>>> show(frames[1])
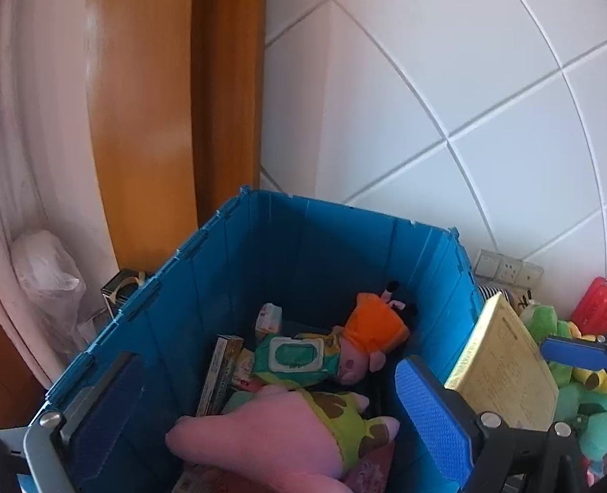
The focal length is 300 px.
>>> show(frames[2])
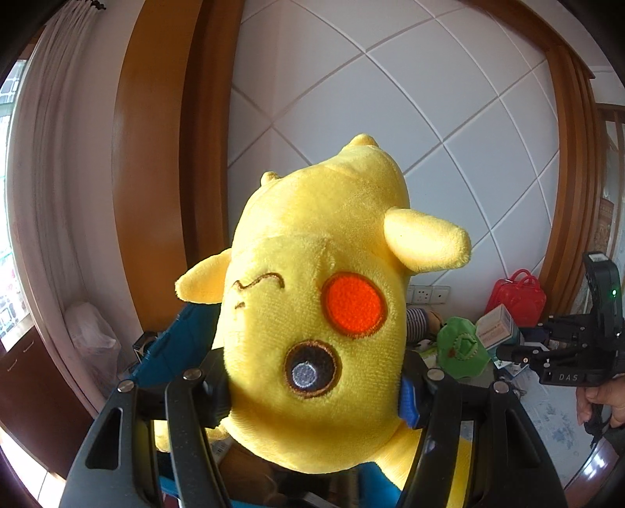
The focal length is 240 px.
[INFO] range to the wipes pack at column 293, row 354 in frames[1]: 50 cm
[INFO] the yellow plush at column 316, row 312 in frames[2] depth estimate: 8 cm
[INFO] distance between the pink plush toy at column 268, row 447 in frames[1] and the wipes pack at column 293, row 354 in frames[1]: 24 cm
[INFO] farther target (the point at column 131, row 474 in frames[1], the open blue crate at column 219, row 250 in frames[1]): The open blue crate at column 219, row 250 in frames[1]
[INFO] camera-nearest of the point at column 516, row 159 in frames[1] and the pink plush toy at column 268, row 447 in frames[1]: The pink plush toy at column 268, row 447 in frames[1]
